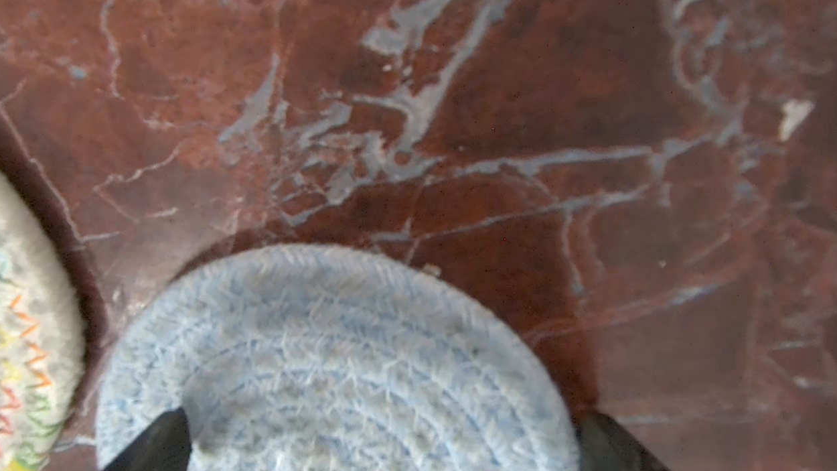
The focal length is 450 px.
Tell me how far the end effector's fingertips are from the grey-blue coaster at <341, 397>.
1.2 cm.
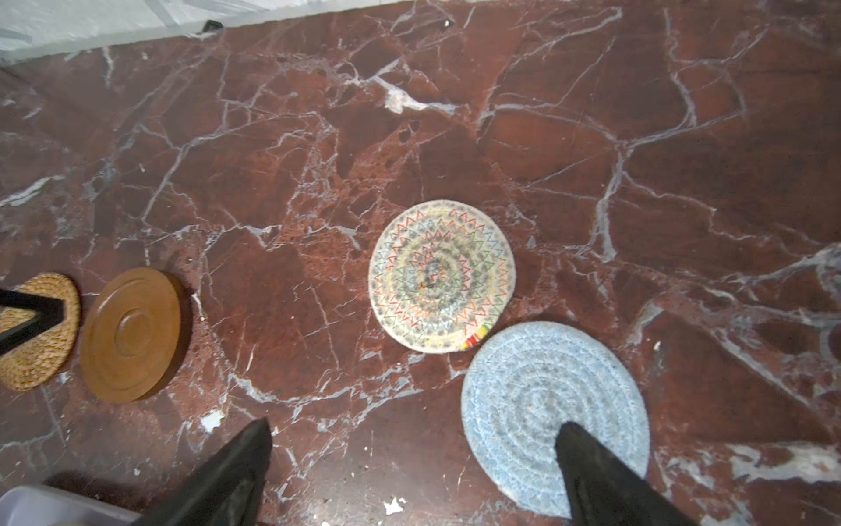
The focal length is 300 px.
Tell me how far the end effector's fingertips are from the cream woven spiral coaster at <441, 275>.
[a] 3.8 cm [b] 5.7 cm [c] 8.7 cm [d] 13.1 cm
d
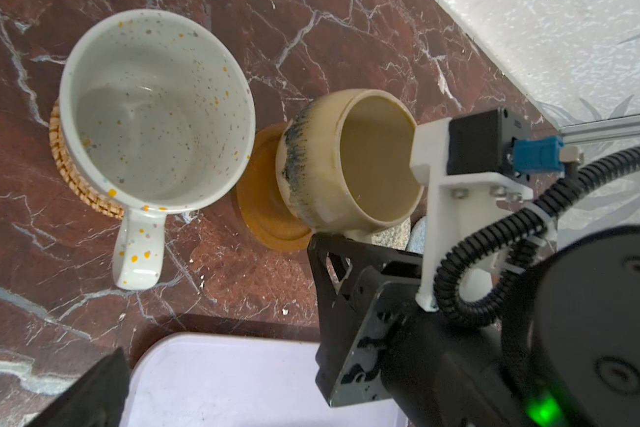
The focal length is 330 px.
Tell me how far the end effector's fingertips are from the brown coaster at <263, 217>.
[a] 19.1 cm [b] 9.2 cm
a
